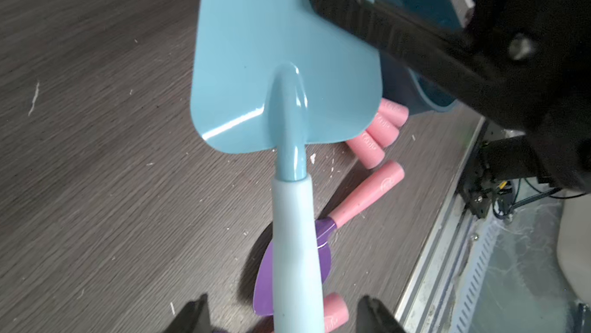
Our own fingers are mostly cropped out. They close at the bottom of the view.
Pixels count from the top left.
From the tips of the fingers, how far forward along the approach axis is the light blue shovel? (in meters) 0.041 meters.
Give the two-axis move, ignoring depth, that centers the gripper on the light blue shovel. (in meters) 0.003 meters to the right, then 0.063 meters up.
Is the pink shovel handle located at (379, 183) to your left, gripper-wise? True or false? False.
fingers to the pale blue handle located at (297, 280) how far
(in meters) 0.015 meters.
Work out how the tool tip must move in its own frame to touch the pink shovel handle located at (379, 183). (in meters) 0.111 meters to the right, then 0.083 meters down, then 0.207 meters forward.
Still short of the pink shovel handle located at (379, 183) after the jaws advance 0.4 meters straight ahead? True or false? False.
